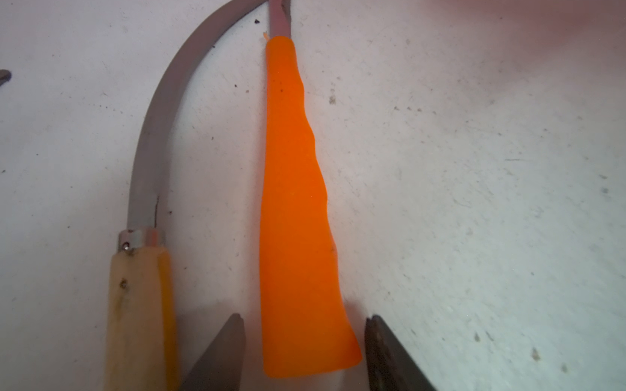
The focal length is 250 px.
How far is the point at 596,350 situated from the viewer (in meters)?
0.10

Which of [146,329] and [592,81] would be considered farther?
[592,81]

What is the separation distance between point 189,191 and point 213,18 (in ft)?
0.35

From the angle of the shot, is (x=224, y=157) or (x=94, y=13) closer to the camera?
(x=224, y=157)

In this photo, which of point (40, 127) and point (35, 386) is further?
point (40, 127)

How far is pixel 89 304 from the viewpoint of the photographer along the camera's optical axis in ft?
0.34

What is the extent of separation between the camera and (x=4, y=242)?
112 millimetres

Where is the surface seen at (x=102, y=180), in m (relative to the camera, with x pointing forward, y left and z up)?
(0.120, 0.104, 0.007)

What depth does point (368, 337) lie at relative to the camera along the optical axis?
0.09 metres

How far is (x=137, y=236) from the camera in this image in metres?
0.10

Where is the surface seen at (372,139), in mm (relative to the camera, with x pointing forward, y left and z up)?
(125, -29, 26)

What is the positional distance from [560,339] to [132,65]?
0.775 feet

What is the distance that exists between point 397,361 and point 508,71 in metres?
0.14

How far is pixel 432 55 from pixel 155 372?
18.3 cm

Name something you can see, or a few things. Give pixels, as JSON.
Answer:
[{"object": "orange-handled sickle", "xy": [295, 199]}]

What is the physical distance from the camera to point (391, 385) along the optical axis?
0.07m

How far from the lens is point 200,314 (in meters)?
0.10

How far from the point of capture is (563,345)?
3.91 inches
